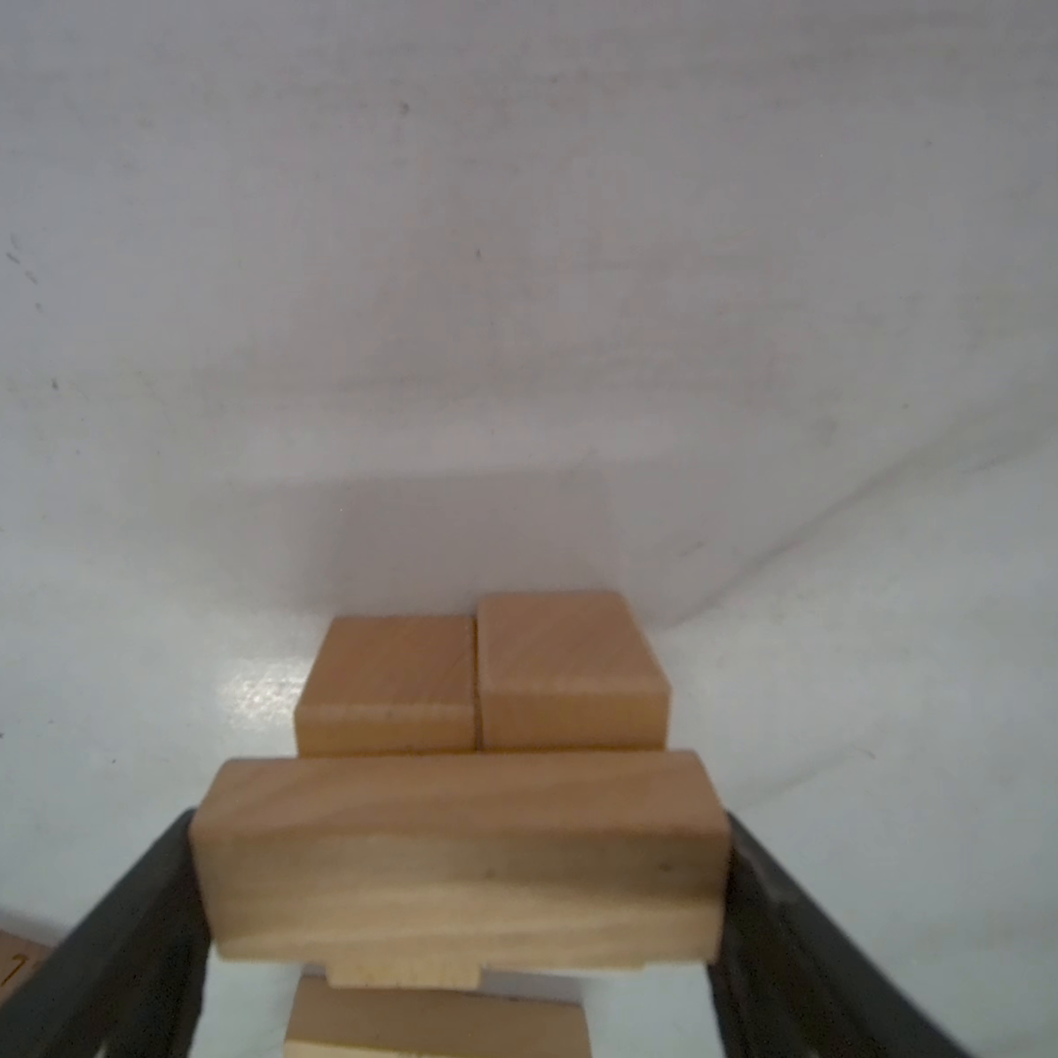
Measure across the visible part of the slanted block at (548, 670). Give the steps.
Real size ≈ 2.9 cm
Endpoints: (479, 671), (662, 670)
Size in the image = √((662 - 479)² + (671 - 670)²) = 183 px
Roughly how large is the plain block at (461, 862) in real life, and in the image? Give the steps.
Real size ≈ 7.3 cm
Endpoints: (196, 867), (728, 857)
Size in the image = √((728 - 196)² + (867 - 857)²) = 532 px
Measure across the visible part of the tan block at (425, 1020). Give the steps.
Real size ≈ 7.4 cm
Endpoints: (289, 1020), (585, 1020)
Size in the image = 585 - 289 = 296 px
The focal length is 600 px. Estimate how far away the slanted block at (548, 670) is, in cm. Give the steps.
Distance = focal length × real size / size in the image = 600 × 2.9 / 183 = 9.5 cm
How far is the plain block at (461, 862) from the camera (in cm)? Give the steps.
Distance = focal length × real size / size in the image = 600 × 7.3 / 532 = 8.2 cm
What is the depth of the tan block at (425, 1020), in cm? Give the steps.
Distance = focal length × real size / size in the image = 600 × 7.4 / 296 = 15.0 cm
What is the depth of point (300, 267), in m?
0.102
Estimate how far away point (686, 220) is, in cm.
9.8
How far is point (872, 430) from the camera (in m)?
0.108
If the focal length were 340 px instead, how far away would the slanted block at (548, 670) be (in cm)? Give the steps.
Distance = focal length × real size / size in the image = 340 × 2.9 / 183 = 5.4 cm
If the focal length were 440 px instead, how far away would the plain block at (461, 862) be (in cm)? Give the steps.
Distance = focal length × real size / size in the image = 440 × 7.3 / 532 = 6.0 cm
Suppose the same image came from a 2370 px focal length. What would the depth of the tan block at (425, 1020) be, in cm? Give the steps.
Distance = focal length × real size / size in the image = 2370 × 7.4 / 296 = 59.2 cm
